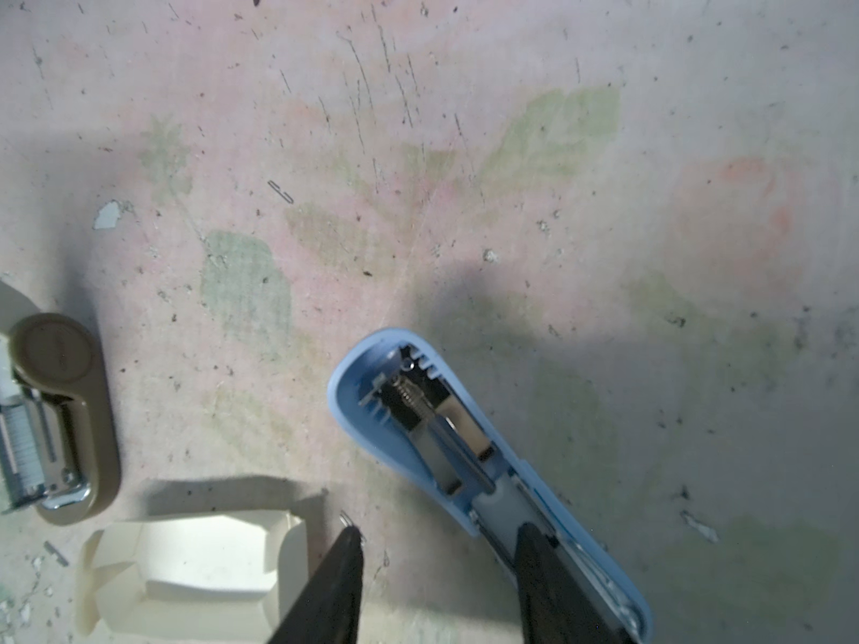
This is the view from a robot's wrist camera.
Operator: L/R offset to the beige stapler at (22, 367) from the tips in centimeters? Reply in plain English.
Robot: The off-center distance of the beige stapler at (22, 367) from the gripper centerline is 12.5 cm left.
Operator: In the end effector's frame, what's the up/down move from the current aim to the beige stapler at (22, 367) in centimeters? Reply in plain English.
Robot: The TCP, moving up or down in the tool frame to center on the beige stapler at (22, 367), needs to go 2.9 cm up.
Operator: Tool tip moves 7 cm along its heading. Still short of the beige stapler at (22, 367) afterwards? Answer yes or no.
Robot: no
